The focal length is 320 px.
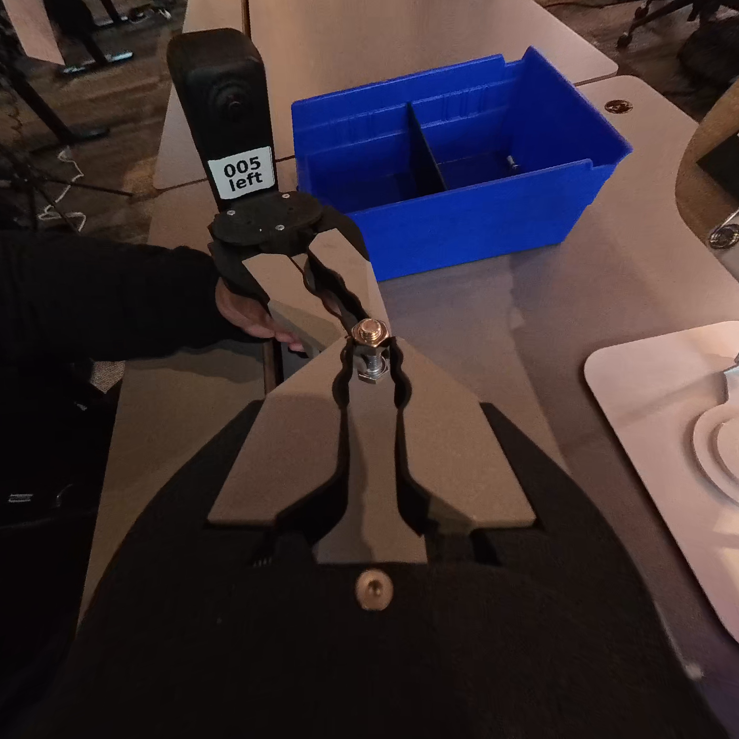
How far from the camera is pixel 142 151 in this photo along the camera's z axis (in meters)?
2.079

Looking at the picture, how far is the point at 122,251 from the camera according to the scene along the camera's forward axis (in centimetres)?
30.9

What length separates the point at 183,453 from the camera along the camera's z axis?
0.993ft

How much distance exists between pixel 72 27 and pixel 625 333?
475.9 centimetres

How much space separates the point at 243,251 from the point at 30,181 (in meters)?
2.054

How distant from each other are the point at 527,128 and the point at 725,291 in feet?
0.899

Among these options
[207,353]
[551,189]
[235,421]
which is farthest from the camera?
[207,353]

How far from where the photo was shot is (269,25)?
766 millimetres

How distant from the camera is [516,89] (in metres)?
0.384

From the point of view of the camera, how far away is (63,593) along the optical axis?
311 mm

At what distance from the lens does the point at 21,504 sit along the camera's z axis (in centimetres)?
30.0

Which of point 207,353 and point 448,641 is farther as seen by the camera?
point 207,353

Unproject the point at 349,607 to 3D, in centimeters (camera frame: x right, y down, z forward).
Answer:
(-0.3, 3.6, 4.8)

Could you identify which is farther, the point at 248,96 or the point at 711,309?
the point at 711,309

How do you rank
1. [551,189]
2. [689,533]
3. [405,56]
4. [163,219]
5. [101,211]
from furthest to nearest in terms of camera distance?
[101,211]
[405,56]
[163,219]
[551,189]
[689,533]

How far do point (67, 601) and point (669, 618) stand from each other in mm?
506

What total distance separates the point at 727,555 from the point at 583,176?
0.303 meters

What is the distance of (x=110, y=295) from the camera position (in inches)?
12.08

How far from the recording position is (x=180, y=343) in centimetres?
34.1

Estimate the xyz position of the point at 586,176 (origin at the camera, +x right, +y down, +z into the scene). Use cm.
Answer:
(18.7, -16.6, 27.4)

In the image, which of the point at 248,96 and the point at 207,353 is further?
the point at 207,353

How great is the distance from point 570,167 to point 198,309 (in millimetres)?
349

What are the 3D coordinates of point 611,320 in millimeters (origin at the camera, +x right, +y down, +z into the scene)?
(234, -47, 306)
